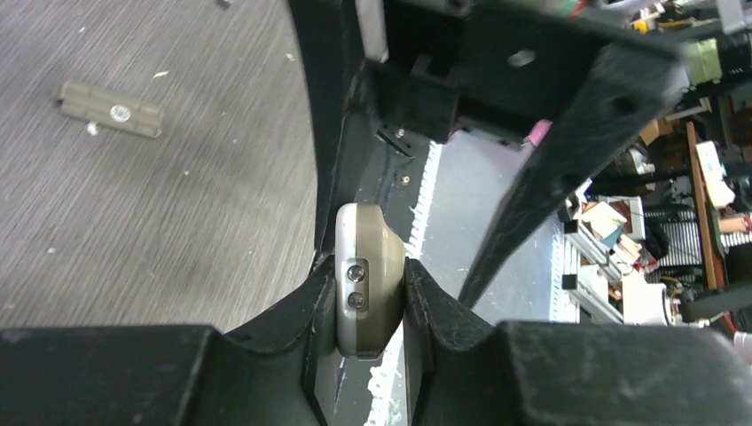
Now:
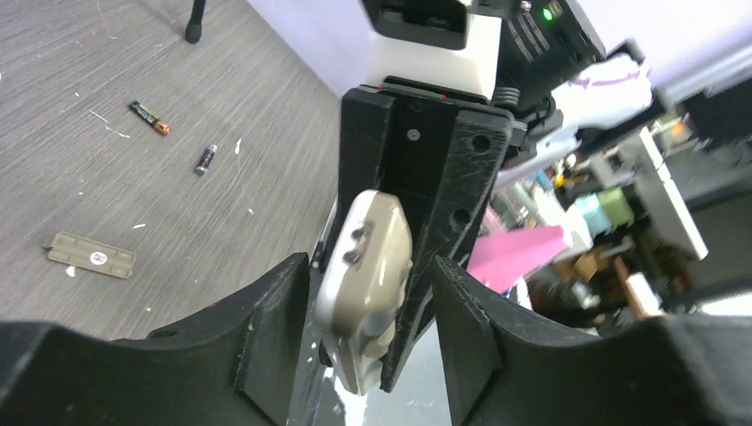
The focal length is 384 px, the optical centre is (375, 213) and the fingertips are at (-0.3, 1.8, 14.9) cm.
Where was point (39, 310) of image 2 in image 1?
[67, 171]
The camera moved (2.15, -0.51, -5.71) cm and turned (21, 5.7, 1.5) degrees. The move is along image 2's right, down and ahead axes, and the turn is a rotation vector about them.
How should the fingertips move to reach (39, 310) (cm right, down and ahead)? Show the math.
Match in image 1: (67, 171)
Lens distortion: small
With the camera's turn undone = (67, 171) rotated by (-21, -5.7, -1.5) degrees = (-13, 327)
Disparity in x = -13 - 39 = -52 px
Pixels from centre = -13 - 375 = -388 px
Depth = (focal length * move right - pixels from centre * move ahead) / disparity = (384 * 2.15 - (-388) * (-5.71)) / (-52) = (825.6 - 2215.48) / (-52) = -1389.88 / (-52) = 26.7 cm
Right of the camera: about -23.7 cm
Down from the camera: about 6.8 cm
From the fingertips = (right, down, depth) - fingertips = (-23.7, 6.8, 26.7) - (-0.3, 1.8, 14.9) = (-23.4, 5.0, 11.8) cm
Between the fingers? no
